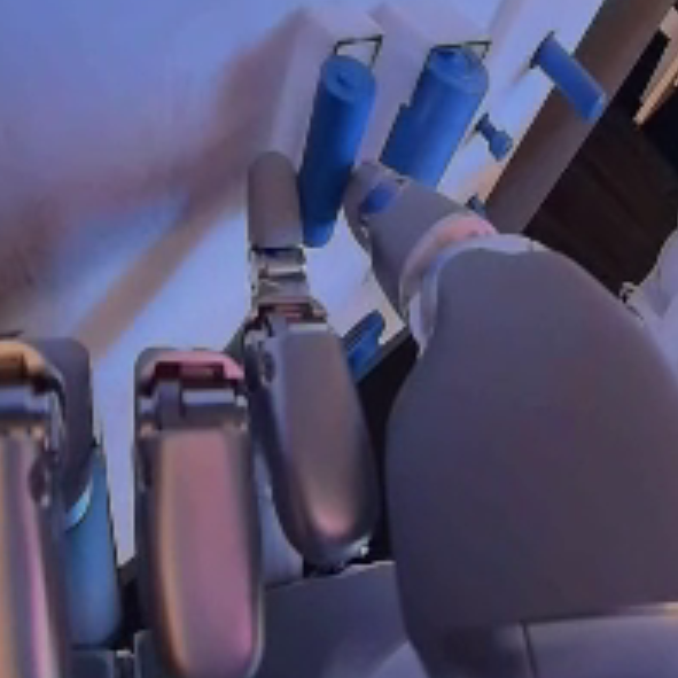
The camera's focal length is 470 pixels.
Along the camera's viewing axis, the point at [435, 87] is 12.7 cm out.
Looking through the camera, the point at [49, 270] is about 10.3 cm away.
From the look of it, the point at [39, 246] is 9.6 cm from the camera.
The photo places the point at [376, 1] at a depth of 12.1 cm.
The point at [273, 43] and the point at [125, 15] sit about 4.2 cm from each other.
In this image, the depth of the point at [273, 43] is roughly 10.8 cm.
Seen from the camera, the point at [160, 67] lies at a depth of 9.0 cm.
